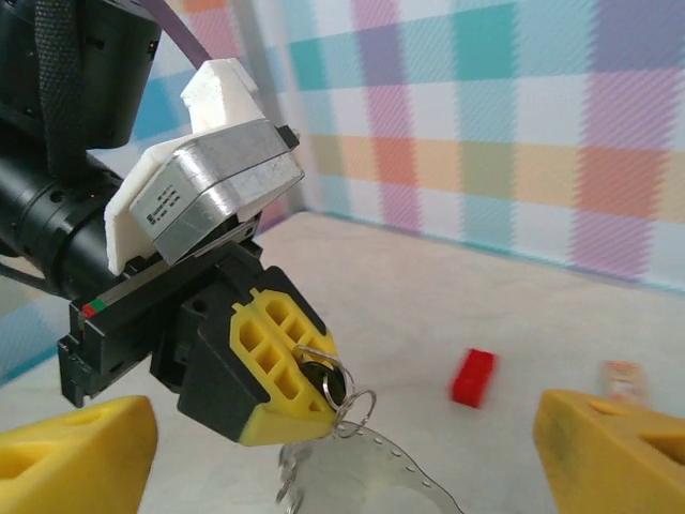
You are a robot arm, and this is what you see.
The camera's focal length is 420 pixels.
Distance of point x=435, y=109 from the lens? 0.651 m.
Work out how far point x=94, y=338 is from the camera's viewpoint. 0.137 m.
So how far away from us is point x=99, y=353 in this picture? 0.140 m.
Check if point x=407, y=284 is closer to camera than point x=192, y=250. No.
